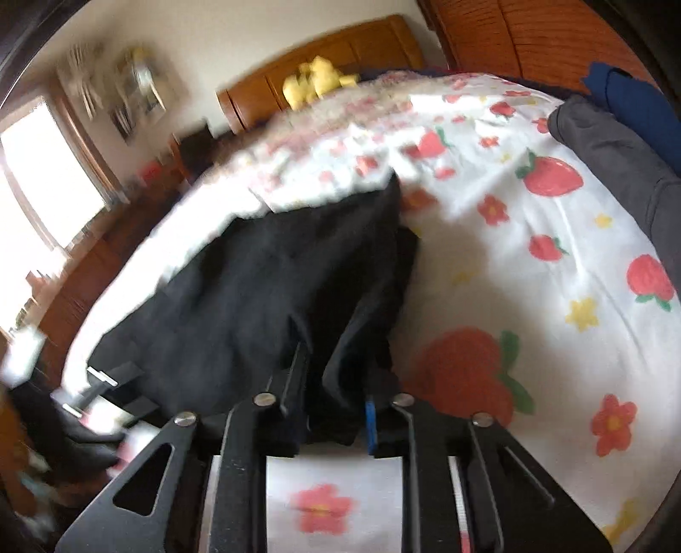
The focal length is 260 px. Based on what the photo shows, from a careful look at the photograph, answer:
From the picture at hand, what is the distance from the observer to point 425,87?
587mm

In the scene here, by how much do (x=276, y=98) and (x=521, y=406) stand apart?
1963mm

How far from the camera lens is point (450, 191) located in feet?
0.874

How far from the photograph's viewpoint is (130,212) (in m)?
1.213

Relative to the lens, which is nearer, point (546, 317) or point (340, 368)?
point (340, 368)

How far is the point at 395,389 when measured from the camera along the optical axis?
8.4cm

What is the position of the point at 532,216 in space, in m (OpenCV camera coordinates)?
(0.187, -0.067, 0.187)

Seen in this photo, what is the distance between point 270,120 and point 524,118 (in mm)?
1538

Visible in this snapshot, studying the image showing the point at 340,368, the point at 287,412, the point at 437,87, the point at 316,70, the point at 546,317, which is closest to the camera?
the point at 287,412

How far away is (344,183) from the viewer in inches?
15.28

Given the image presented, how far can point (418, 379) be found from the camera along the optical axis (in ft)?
0.490

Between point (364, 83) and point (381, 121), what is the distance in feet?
2.892

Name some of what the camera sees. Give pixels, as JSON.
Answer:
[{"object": "window", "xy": [43, 183]}]

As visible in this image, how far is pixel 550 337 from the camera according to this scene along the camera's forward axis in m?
0.121

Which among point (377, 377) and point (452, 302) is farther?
point (452, 302)

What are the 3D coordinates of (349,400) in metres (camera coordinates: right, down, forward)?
(0.007, 0.044, 0.097)

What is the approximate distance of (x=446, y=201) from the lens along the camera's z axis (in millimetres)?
258

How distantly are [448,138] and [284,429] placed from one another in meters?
0.441
